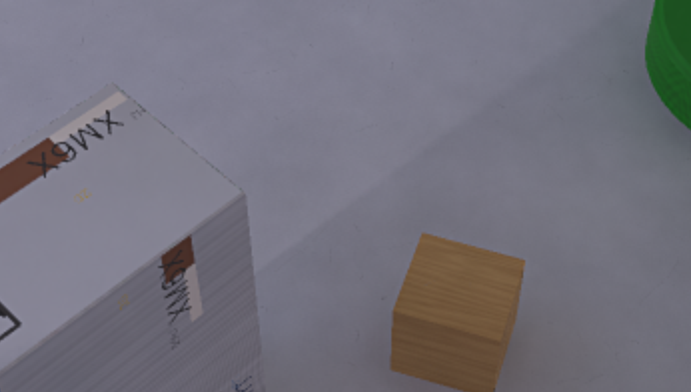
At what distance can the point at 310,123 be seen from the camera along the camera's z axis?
0.631 meters

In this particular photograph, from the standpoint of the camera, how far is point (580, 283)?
0.573 meters

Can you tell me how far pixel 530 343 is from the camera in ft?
1.818

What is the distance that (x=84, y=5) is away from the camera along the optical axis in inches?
26.85
